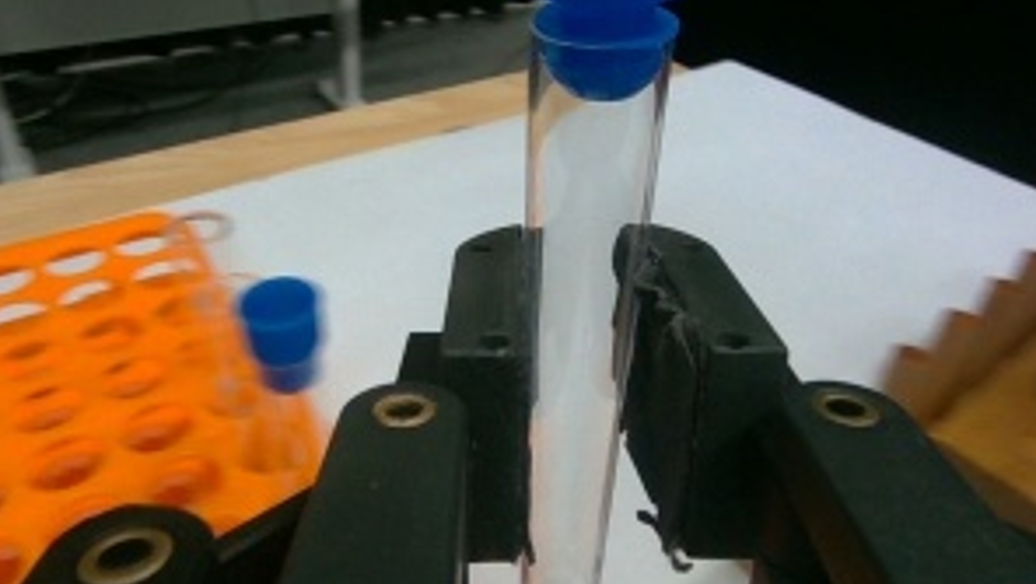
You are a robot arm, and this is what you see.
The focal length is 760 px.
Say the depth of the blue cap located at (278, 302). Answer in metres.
0.146 m
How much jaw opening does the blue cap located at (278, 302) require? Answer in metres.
0.013 m
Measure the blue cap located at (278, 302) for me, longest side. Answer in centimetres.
2.2 cm
